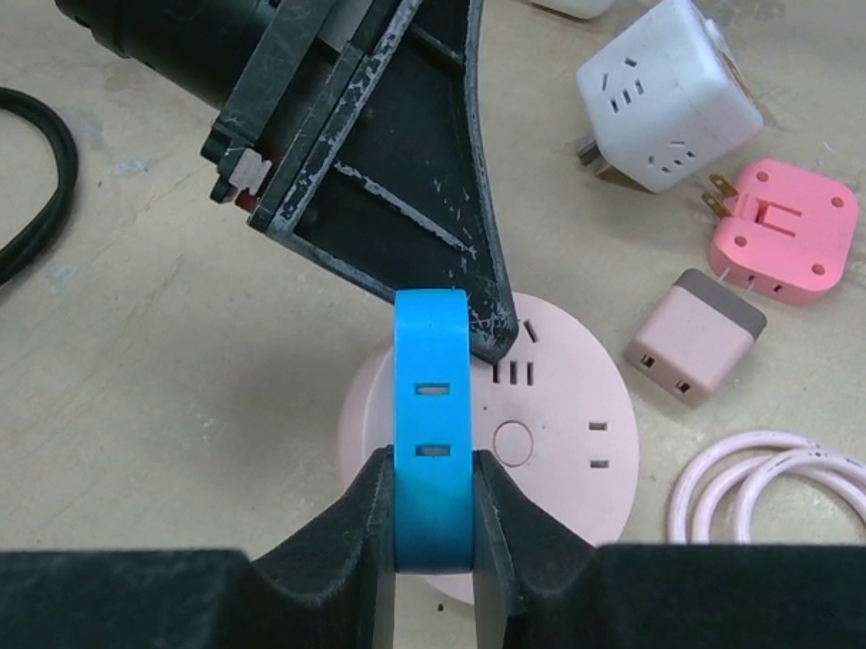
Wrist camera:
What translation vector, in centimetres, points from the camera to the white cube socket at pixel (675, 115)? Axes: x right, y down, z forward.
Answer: (9.6, -9.9, 25.7)
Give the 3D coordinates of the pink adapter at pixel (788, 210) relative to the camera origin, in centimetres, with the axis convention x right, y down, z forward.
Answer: (16.2, -6.7, 29.1)
